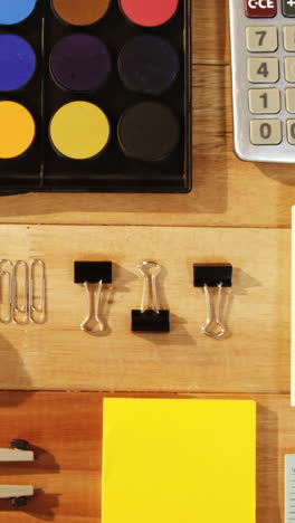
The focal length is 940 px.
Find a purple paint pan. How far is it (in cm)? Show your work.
Location: (81, 63)
Edges: (50, 62), (111, 64)
Size in pixels = √((111 - 50)² + (64 - 62)²) = 61 px
Actual size ≈ 3.0 cm
Distance = focal length × actual size / size in pixels = 940 × 3.0 / 61 = 46.2 cm
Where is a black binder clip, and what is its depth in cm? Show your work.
Location: (212, 281)
Edges: (211, 264), (213, 336)
Size in pixels = √((213 - 211)² + (336 - 264)²) = 72 px
Actual size ≈ 3.6 cm
Distance = focal length × actual size / size in pixels = 940 × 3.6 / 72 = 47.0 cm
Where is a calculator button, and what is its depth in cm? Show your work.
Location: (262, 39)
Edges: (246, 38), (277, 40)
Size in pixels = √((277 - 246)² + (40 - 38)²) = 31 px
Actual size ≈ 1.5 cm
Distance = focal length × actual size / size in pixels = 940 × 1.5 / 31 = 45.5 cm
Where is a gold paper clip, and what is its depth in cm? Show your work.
Location: (32, 293)
Edges: (37, 259), (37, 323)
Size in pixels = 323 - 259 = 64 px
Actual size ≈ 3.2 cm
Distance = focal length × actual size / size in pixels = 940 × 3.2 / 64 = 47.0 cm
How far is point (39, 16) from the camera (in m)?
0.464
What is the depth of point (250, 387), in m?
0.469
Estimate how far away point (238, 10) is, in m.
0.461
